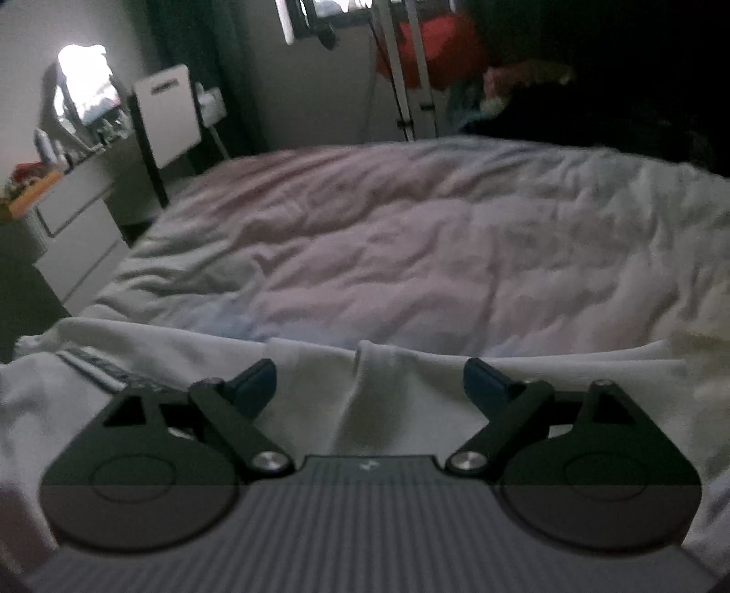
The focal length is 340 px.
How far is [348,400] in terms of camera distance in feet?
0.592

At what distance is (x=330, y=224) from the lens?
0.372 m

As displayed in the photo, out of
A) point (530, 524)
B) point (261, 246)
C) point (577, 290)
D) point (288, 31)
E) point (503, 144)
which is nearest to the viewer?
point (530, 524)

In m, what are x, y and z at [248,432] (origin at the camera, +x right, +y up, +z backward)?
(-0.028, -0.032, -0.068)

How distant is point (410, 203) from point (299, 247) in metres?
0.132

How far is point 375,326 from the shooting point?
25.0cm

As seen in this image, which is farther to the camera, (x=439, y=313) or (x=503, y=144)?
(x=503, y=144)

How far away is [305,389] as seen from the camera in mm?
188

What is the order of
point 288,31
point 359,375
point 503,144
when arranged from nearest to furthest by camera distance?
point 359,375 → point 503,144 → point 288,31

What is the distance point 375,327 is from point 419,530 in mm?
208

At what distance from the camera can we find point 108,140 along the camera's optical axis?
102.4 centimetres

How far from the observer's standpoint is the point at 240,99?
152.0 cm

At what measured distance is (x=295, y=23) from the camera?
51.80 inches

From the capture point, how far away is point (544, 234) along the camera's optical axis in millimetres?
296

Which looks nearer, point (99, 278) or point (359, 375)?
point (359, 375)

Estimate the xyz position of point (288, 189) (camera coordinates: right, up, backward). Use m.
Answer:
(-0.110, 0.127, -0.425)

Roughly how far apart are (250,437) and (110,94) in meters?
1.900

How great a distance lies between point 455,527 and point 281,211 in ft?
1.295

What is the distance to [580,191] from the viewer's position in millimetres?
332

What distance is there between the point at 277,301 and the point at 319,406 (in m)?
0.137

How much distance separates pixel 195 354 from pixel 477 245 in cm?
25.9

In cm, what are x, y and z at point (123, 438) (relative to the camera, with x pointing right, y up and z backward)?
(-5.3, -3.2, -5.3)

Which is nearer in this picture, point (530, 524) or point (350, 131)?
point (530, 524)
